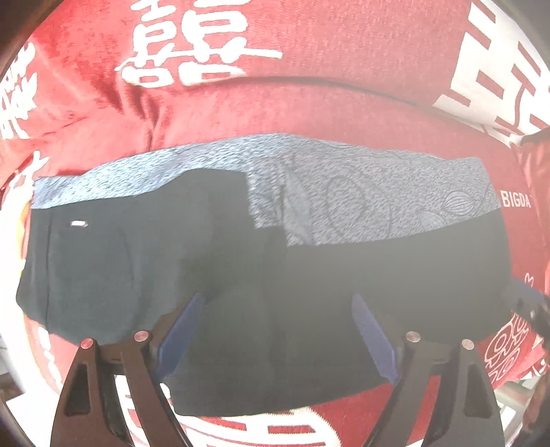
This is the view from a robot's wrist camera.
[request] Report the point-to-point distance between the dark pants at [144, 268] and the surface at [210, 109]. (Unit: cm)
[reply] Approx. 17.5 centimeters.
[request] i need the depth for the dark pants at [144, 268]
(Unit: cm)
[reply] Approx. 14.3 centimeters.
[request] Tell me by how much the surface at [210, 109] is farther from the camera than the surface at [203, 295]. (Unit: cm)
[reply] Approx. 8.2 centimeters.
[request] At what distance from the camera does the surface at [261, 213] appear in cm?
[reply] Approx. 13.2 centimeters.
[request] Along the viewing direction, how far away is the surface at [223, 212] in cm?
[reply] Approx. 13.4 centimeters.
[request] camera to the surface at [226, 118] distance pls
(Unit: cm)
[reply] Approx. 19.1 centimeters.
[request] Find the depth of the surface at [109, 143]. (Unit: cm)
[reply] Approx. 19.5 centimeters.
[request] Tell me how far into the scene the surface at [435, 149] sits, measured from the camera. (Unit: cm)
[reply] Approx. 17.5 centimeters.
